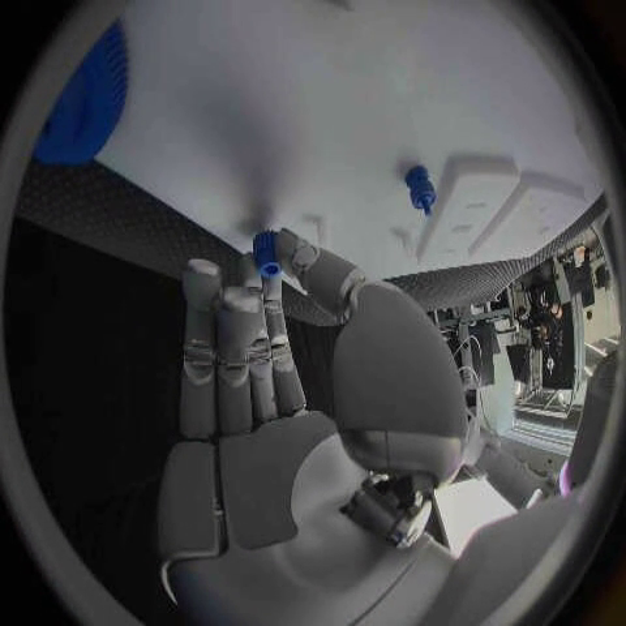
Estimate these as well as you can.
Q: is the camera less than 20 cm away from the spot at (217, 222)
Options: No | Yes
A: Yes
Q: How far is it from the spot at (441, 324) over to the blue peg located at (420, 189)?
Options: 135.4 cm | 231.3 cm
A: 135.4 cm
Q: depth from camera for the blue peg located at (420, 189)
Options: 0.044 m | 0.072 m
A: 0.072 m
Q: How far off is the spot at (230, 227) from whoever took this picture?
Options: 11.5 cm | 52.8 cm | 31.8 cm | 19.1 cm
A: 11.5 cm
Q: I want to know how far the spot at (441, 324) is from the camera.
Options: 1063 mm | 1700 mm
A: 1063 mm
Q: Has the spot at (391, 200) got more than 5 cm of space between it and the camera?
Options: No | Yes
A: Yes
